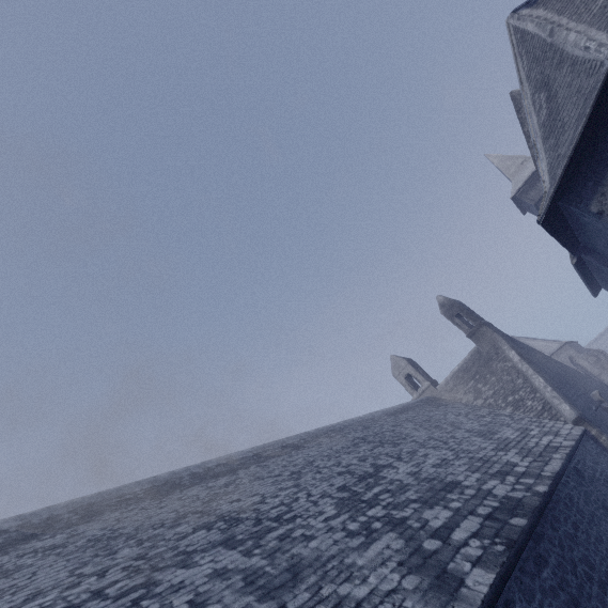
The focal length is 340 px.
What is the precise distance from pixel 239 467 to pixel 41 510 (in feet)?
17.9

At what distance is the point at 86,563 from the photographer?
605 cm

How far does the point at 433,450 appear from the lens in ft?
37.4

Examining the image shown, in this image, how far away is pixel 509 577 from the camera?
16.9 feet

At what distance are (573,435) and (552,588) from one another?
868 cm

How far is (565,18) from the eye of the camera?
319 inches

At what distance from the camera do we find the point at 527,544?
602cm

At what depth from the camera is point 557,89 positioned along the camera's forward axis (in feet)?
27.5

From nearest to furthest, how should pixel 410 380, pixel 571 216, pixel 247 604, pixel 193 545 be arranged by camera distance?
pixel 247 604
pixel 193 545
pixel 571 216
pixel 410 380

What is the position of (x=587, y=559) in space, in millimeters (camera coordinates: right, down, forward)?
(5596, 5080, 6864)

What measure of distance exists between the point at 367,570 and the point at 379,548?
0.65 m

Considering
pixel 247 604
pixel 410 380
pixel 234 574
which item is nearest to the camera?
pixel 247 604

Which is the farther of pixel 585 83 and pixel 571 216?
pixel 571 216

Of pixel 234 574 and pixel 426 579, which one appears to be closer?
pixel 426 579

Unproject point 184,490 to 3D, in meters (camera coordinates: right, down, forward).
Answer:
(-3.47, 5.42, 9.64)

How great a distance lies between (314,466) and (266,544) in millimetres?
4663

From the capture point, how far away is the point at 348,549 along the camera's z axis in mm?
5930

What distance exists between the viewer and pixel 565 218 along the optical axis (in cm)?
1065

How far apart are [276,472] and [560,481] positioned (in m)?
7.79

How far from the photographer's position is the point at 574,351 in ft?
125

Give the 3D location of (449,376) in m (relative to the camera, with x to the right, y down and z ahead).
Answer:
(9.91, 5.05, 23.71)

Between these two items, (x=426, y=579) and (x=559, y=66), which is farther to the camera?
(x=559, y=66)

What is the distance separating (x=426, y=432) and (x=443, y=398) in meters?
9.97
